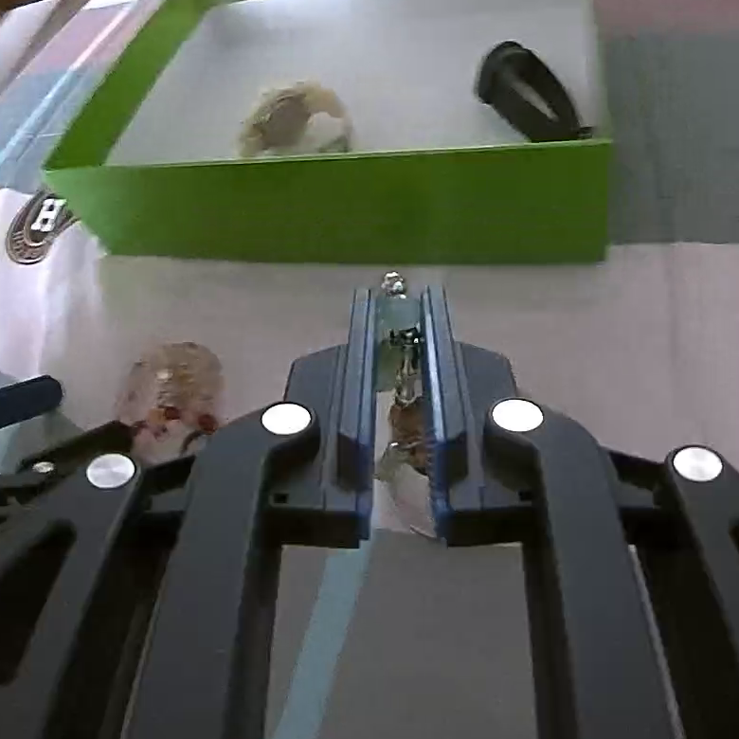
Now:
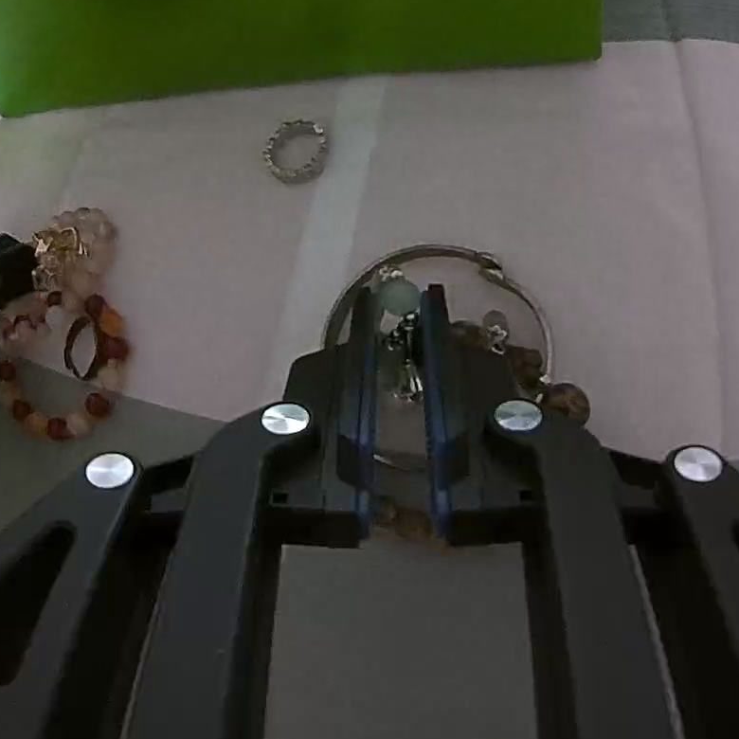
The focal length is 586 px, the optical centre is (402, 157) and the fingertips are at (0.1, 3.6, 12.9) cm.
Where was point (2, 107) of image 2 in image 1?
[111, 245]
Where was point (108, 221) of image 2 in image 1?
[212, 354]
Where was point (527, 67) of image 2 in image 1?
[549, 267]
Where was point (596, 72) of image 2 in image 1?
[601, 273]
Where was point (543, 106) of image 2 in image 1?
[559, 299]
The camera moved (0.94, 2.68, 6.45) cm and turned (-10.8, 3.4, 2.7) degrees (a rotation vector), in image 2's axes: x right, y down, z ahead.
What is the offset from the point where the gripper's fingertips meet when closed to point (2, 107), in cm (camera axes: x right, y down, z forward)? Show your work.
Match in image 1: (111, 245)
Lens distortion: too large to triangulate
Depth ≈ 23.5 cm
Right of the camera ≈ -19.4 cm
Down from the camera ≈ -2.4 cm
Offset = (right, down, depth) - fingertips = (-19.4, -2.4, 23.5) - (0.1, 3.6, 12.9) = (-19.5, -6.0, 10.6) cm
Would the fingertips close on that exact spot? no
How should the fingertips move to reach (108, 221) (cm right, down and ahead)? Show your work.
Match in image 1: (212, 354)
Lens distortion: too large to triangulate
Depth ≈ 19.3 cm
Right of the camera ≈ -10.7 cm
Down from the camera ≈ 2.3 cm
Offset = (right, down, depth) - fingertips = (-10.7, 2.3, 19.3) - (0.1, 3.6, 12.9) = (-10.8, -1.3, 6.4) cm
Would the fingertips close on that exact spot? no
